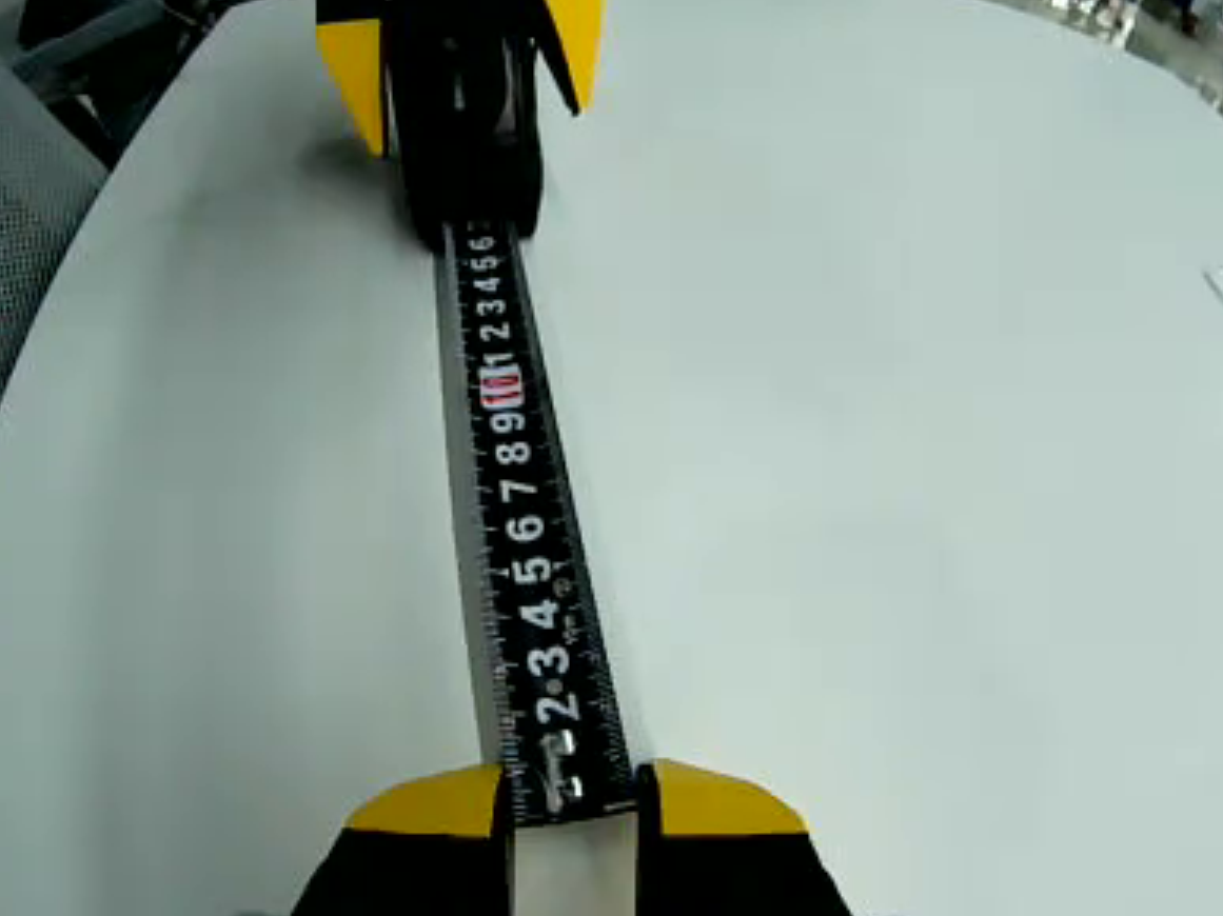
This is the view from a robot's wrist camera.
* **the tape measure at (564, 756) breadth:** 2.4 cm
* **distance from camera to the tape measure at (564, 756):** 11.6 cm
